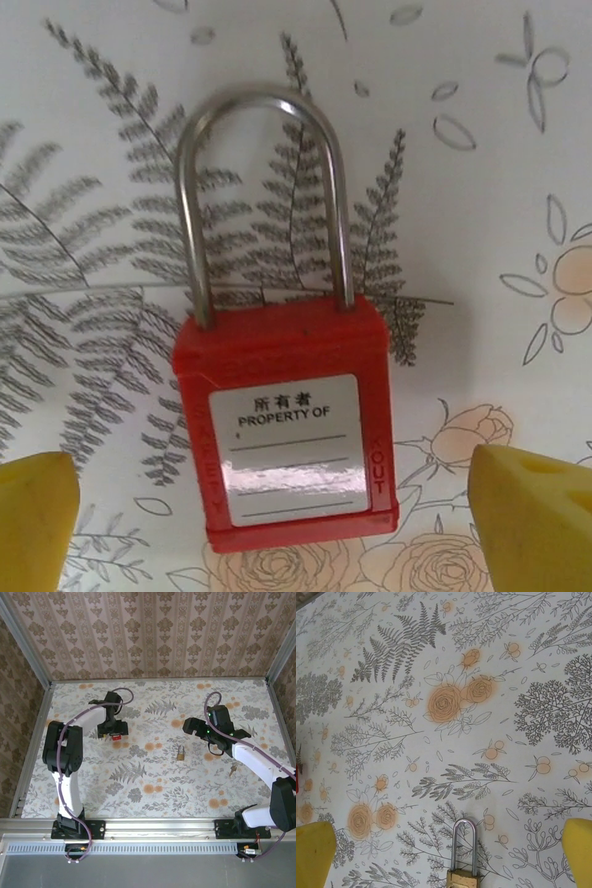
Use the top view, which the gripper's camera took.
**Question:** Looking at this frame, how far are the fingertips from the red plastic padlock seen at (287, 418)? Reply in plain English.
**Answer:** The red plastic padlock seen at (287, 418) sits 1.3 cm from the gripper's fingertips.

